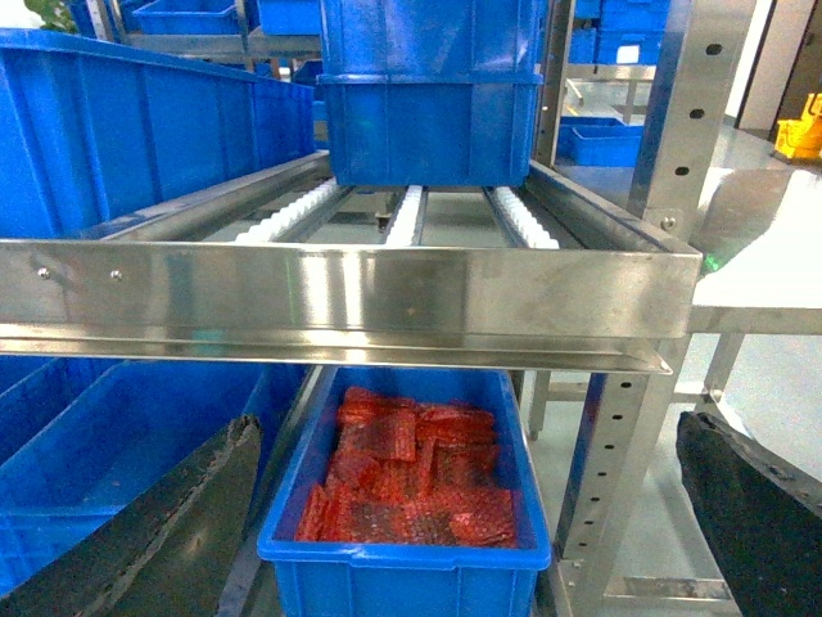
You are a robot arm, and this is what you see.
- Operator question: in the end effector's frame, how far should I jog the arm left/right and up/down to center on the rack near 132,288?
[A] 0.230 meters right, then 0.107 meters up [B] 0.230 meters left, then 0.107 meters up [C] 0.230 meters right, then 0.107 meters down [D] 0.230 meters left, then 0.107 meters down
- D
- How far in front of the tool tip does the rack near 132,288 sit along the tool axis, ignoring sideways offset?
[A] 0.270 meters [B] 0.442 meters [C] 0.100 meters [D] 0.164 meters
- A
